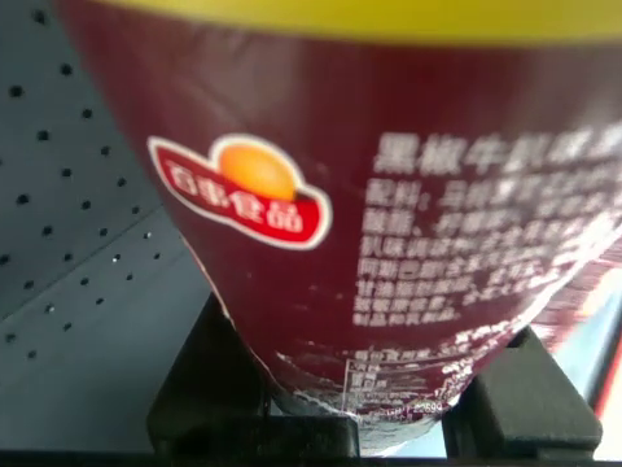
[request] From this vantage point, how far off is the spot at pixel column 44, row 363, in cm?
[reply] 27.1
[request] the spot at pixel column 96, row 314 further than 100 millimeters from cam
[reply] yes
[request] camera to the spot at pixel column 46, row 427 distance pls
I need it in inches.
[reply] 11.5
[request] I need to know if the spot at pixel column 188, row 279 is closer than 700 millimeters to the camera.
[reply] yes
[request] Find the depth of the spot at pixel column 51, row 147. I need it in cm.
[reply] 21.4
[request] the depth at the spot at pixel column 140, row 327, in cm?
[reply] 32.4
